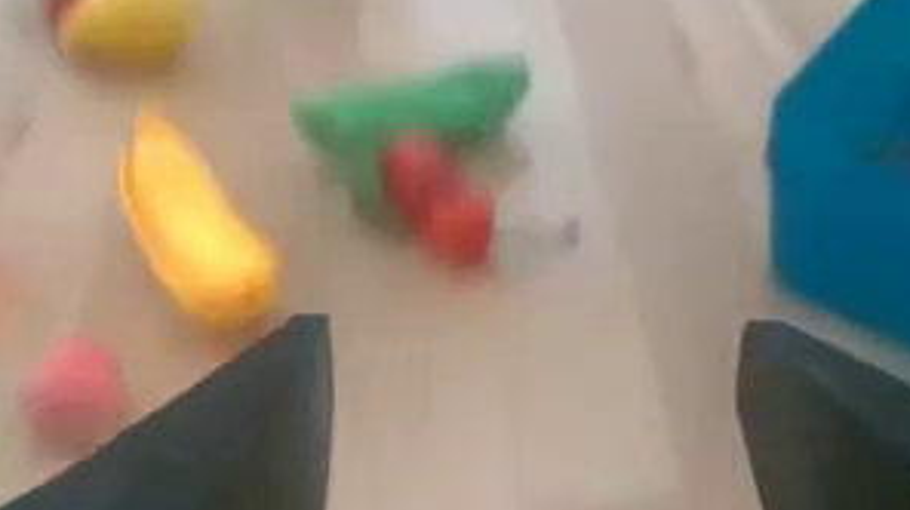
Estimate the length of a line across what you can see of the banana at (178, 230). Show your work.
True size ~ 3.2 cm
Endpoints: (145, 257), (223, 197)
Size in pixels = sqrt((223 - 145)**2 + (257 - 197)**2) = 98 px
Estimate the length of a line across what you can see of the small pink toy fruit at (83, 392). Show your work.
True size ~ 3.2 cm
Endpoints: (40, 437), (116, 360)
Size in pixels = sqrt((116 - 40)**2 + (437 - 360)**2) = 108 px
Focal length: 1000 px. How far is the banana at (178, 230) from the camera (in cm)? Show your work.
Distance = focal length * true size / size in pixels = 1000 * 3.2 / 98 = 32.7 cm
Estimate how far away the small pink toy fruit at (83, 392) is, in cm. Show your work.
Distance = focal length * true size / size in pixels = 1000 * 3.2 / 108 = 29.6 cm
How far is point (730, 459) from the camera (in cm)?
28.7
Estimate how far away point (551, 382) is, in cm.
31.2
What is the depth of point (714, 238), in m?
0.354
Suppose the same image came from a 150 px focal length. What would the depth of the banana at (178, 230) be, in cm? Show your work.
Distance = focal length * true size / size in pixels = 150 * 3.2 / 98 = 4.9 cm
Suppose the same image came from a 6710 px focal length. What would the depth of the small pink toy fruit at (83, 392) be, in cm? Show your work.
Distance = focal length * true size / size in pixels = 6710 * 3.2 / 108 = 198.8 cm
